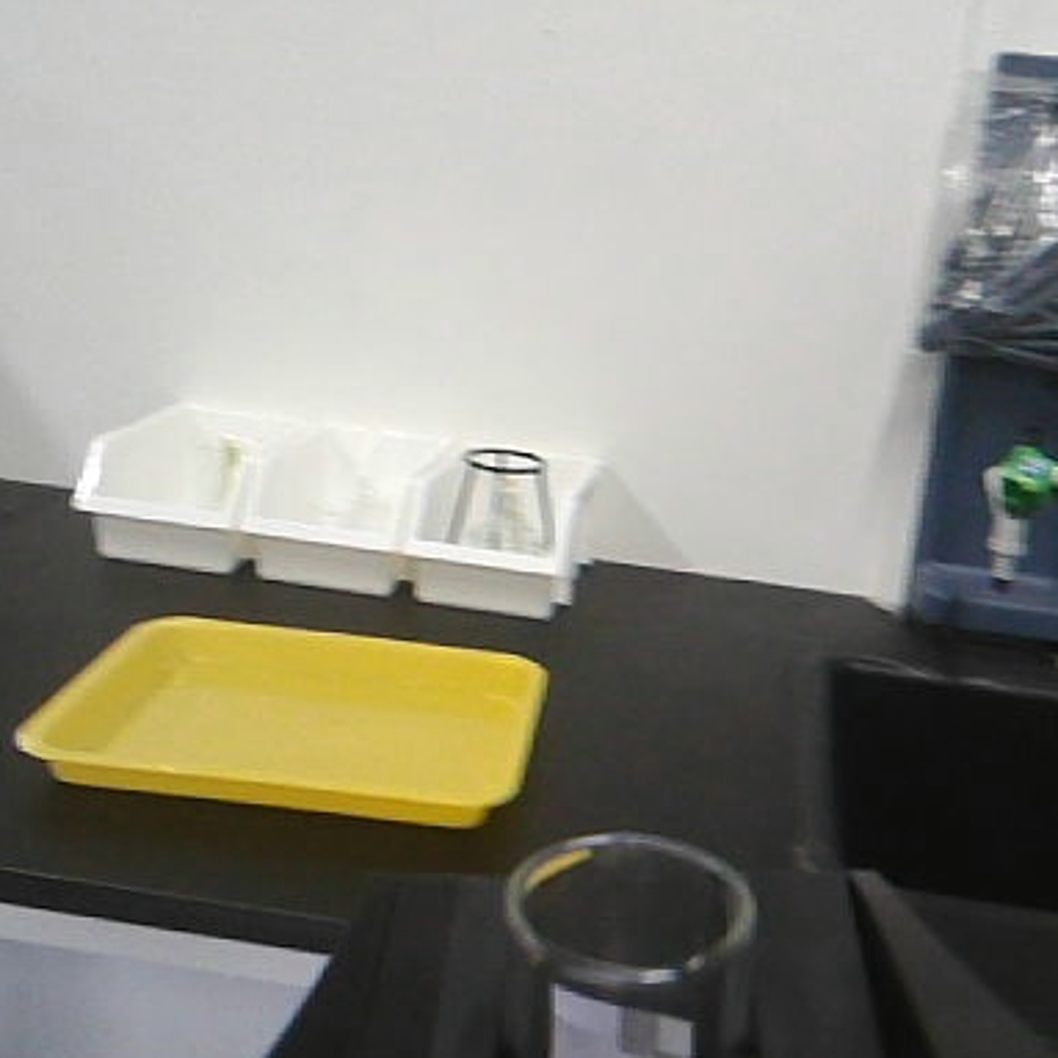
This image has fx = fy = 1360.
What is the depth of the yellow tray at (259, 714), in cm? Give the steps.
True span ≈ 33.9 cm
Opposite edges: (58, 691), (527, 746)
Apparent span = sqrt((527 - 58)^2 + (746 - 691)^2) = 472 px
Depth = focal length * true span / apparent span = 1360 * 33.9 / 472 = 97.7 cm
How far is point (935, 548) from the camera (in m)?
1.425
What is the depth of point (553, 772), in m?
1.011
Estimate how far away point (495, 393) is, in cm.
146.2
